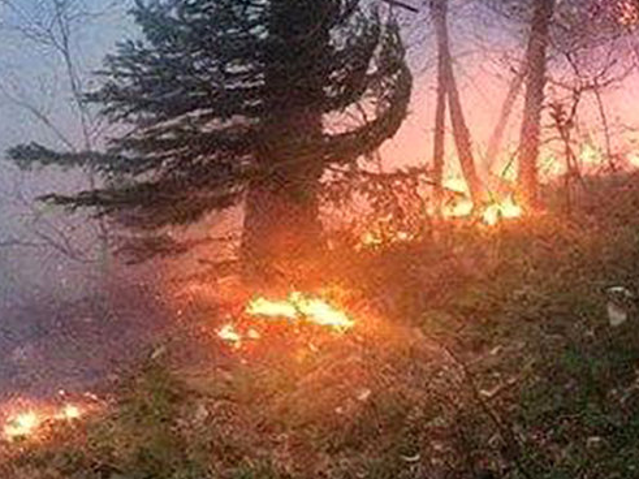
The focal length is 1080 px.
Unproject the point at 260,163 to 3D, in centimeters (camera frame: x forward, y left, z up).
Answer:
(885, 46, 62)

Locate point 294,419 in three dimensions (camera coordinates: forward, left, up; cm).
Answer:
(660, 13, -107)

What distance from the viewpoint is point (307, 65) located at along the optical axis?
8.73m

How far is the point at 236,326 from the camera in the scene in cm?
881

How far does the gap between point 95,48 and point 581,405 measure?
750 inches

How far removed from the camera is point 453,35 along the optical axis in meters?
17.5

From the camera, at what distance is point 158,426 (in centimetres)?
671

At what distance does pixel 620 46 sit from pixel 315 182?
6.10 m

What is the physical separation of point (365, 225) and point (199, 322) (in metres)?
1.61

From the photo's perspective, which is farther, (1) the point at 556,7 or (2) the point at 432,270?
(1) the point at 556,7

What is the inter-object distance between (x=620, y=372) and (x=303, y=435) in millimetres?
2179

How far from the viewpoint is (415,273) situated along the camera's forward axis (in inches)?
335

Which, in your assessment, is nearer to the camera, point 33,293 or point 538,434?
point 538,434

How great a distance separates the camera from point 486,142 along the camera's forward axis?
15918 mm

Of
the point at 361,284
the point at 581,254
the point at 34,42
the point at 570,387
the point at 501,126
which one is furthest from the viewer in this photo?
the point at 34,42

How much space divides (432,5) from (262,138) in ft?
11.3

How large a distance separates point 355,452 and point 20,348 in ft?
17.2

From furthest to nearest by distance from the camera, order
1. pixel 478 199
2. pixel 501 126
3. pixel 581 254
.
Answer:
pixel 501 126 > pixel 478 199 > pixel 581 254

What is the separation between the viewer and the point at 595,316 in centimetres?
510

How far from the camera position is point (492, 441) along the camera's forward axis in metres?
5.45

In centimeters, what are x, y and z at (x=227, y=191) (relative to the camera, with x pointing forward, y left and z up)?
(890, 73, 39)

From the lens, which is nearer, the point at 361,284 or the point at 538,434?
the point at 538,434

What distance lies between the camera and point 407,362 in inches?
271
